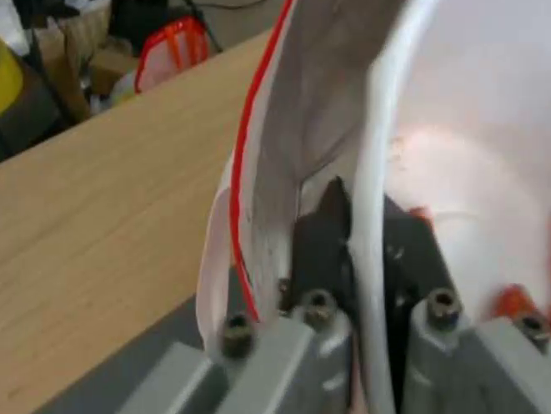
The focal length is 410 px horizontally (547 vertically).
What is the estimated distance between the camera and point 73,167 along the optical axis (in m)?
0.529

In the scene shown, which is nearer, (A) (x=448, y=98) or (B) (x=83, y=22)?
(A) (x=448, y=98)

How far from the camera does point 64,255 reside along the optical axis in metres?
0.465

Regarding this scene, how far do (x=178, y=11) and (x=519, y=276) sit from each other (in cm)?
184.5

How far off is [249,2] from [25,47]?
135.9 cm

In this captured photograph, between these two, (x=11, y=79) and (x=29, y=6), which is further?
(x=29, y=6)

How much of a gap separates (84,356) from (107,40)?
1.625m

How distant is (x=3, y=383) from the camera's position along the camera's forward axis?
0.400 meters

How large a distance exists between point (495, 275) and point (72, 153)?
51.1 cm

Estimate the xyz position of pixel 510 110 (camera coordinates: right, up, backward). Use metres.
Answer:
(0.124, 0.038, -0.202)

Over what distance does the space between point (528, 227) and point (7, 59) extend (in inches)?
33.43

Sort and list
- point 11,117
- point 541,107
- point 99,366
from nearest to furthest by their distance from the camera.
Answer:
1. point 541,107
2. point 99,366
3. point 11,117

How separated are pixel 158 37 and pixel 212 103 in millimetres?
968

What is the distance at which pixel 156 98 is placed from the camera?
0.581 metres

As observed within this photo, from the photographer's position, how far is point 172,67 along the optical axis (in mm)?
1480

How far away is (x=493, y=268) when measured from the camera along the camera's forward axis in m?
0.196

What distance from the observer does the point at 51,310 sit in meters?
0.433

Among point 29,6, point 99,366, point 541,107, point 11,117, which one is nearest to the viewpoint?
point 541,107

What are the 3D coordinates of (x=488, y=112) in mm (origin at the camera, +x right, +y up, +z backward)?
(113, 38, -204)

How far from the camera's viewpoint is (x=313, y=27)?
0.624 feet

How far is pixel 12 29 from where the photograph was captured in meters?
0.950

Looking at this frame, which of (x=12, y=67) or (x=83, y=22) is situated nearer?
(x=12, y=67)

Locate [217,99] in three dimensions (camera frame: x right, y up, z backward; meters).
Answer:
(-0.077, 0.111, -0.574)
